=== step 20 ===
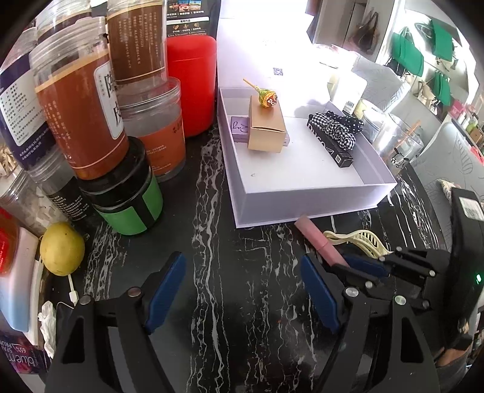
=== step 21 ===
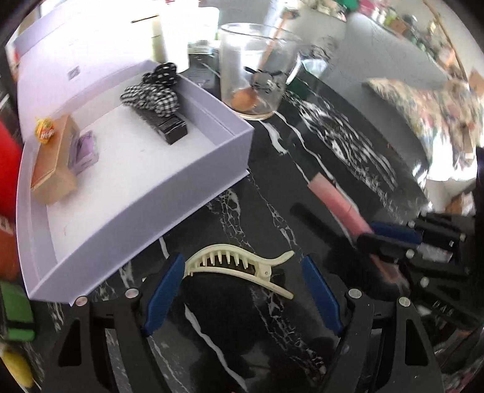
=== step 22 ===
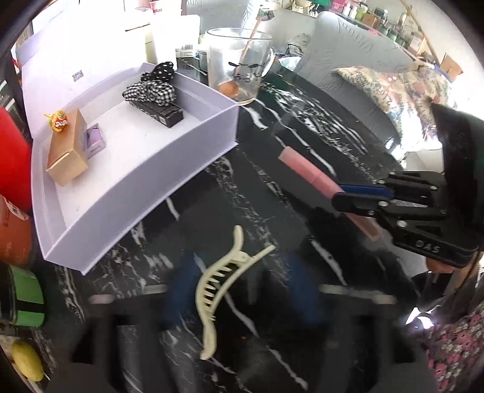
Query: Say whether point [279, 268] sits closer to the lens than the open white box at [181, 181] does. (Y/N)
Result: Y.
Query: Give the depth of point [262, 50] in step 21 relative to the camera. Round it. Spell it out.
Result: Thirteen centimetres.
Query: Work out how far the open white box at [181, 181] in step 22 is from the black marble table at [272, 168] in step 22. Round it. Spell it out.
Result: Ten centimetres.
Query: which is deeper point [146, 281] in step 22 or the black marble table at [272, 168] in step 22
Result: The black marble table at [272, 168] in step 22.
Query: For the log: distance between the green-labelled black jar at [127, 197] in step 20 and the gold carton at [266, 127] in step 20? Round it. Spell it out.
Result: Seventeen centimetres.
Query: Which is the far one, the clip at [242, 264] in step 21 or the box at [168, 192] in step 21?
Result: The clip.
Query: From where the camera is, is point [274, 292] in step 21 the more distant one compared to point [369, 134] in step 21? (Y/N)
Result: N.
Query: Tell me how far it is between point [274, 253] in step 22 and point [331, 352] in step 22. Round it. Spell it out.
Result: Twelve centimetres.
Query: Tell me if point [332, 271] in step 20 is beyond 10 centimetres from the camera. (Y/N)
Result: Y.
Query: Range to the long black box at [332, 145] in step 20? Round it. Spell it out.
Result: Twenty-seven centimetres.
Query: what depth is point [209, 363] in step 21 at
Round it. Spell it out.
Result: Ten centimetres.
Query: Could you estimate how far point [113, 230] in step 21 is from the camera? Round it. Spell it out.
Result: Ten centimetres.
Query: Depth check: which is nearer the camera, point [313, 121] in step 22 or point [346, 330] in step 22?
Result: Point [346, 330] in step 22.
